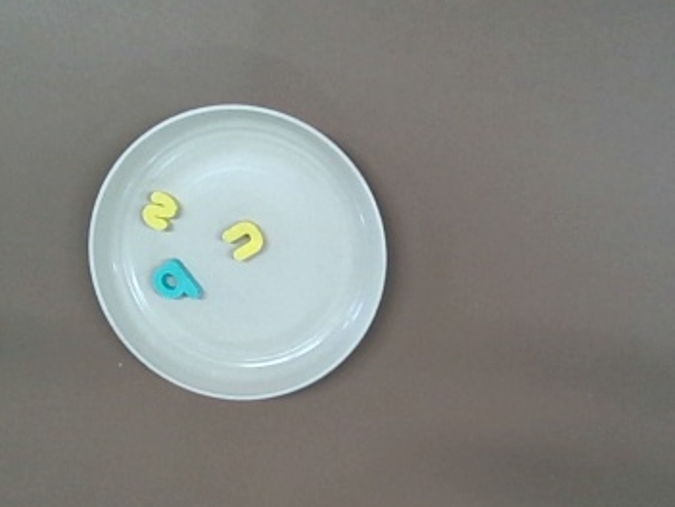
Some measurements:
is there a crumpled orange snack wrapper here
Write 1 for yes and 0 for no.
0
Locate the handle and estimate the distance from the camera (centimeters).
I can't spot any handle.
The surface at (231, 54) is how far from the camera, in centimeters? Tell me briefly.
The surface at (231, 54) appears at a camera distance of 50.4 cm.
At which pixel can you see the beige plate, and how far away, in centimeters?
(298, 327), 52.7 cm
